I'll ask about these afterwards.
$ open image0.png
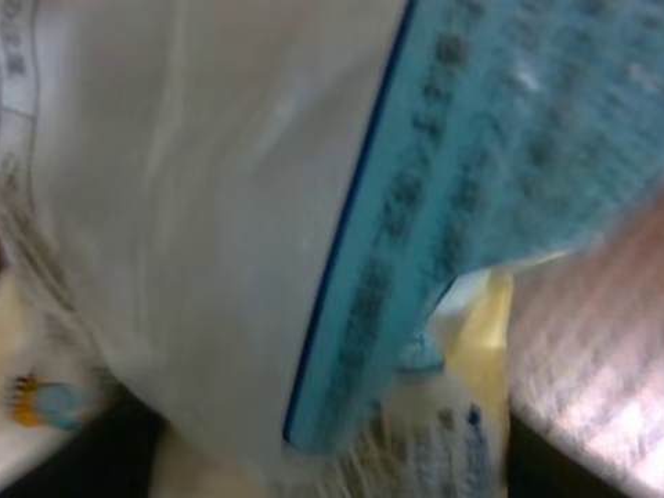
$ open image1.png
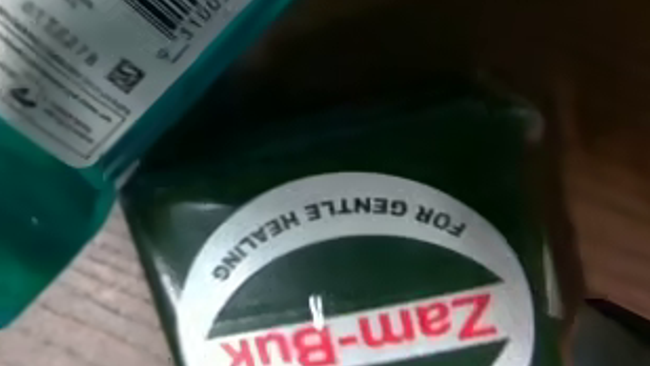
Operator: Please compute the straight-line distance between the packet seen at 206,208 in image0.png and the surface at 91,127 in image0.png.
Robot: 36 millimeters
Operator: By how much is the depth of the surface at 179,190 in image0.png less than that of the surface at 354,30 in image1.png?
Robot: 23 millimeters
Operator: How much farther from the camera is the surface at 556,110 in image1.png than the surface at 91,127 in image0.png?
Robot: 26 millimeters
